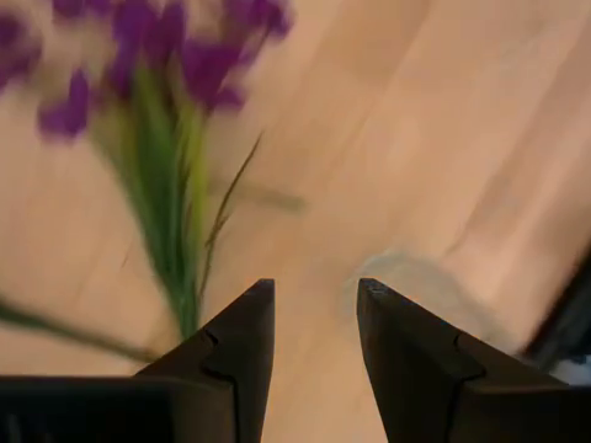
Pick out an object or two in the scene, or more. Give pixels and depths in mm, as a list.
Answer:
- flowers (165, 137): 220 mm

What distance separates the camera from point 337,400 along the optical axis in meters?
0.27

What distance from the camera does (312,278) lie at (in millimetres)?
250

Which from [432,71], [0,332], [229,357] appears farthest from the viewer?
[432,71]

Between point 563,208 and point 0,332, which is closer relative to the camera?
point 0,332

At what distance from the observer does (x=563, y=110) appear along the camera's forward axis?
278mm

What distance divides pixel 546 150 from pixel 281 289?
0.20 meters

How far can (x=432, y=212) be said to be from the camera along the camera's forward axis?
0.26 m

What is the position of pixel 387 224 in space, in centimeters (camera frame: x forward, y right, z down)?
(25.8, 5.8, 0.2)

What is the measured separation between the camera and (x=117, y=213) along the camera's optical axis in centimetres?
21.8

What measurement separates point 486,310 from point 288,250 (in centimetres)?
14.9

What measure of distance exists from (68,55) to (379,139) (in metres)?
0.18

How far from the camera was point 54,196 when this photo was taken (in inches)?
8.23

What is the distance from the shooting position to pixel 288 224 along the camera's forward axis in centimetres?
24.3

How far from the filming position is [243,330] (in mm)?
73

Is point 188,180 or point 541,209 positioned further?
point 541,209

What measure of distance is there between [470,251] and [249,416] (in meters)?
0.24

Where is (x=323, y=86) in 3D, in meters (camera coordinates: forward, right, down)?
(0.238, 0.016, -0.079)
